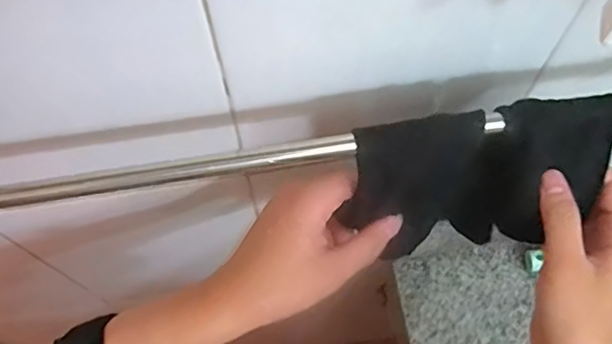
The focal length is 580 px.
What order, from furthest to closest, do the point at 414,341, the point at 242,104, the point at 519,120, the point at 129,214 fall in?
the point at 414,341 > the point at 129,214 > the point at 242,104 > the point at 519,120

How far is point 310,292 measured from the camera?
1.108 feet

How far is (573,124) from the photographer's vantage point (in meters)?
0.32

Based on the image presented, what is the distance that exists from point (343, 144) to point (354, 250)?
76mm

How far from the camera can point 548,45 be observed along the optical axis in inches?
13.78

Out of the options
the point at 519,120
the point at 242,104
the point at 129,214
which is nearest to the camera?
the point at 519,120

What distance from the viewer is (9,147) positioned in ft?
1.16

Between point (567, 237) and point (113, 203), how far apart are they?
320mm

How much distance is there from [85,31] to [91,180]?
0.273 ft

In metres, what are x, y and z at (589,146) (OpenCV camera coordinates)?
(0.160, -0.014, 0.320)

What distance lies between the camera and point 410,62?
34.1 cm

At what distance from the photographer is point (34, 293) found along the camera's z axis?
597 millimetres

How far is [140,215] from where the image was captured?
18.52 inches

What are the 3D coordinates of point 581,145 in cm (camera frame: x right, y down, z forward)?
(15.5, -1.5, 32.0)

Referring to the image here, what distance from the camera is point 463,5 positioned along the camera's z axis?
0.30 meters

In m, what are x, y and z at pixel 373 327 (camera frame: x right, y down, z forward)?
(0.156, 0.359, 1.306)

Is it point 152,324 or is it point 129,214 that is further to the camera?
point 129,214

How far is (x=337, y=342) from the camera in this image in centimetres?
132.0

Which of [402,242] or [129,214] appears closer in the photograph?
[402,242]

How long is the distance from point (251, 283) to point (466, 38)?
188 millimetres

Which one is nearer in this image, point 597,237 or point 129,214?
point 597,237

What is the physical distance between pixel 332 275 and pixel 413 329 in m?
0.33

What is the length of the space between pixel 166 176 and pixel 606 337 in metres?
0.26
